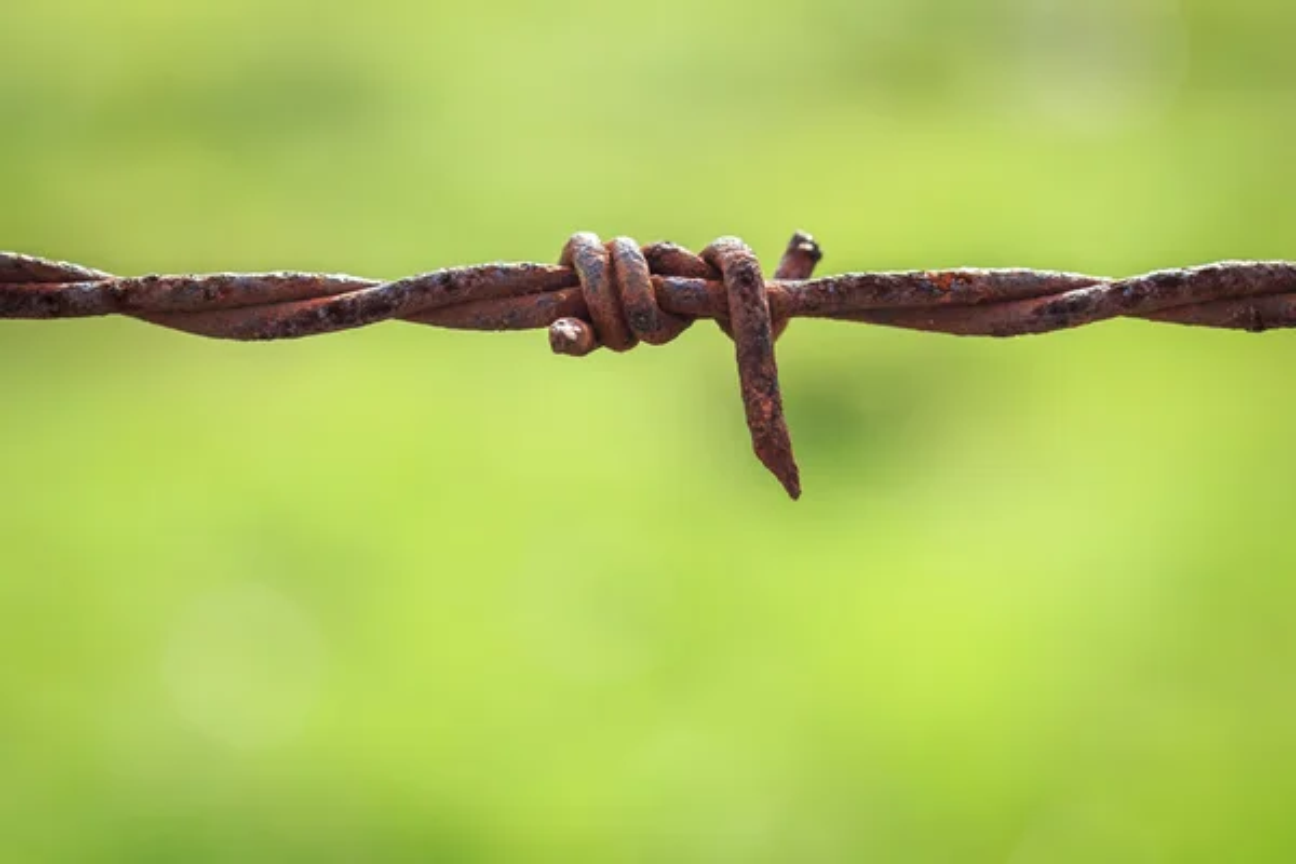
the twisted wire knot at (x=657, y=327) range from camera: 0.126 m
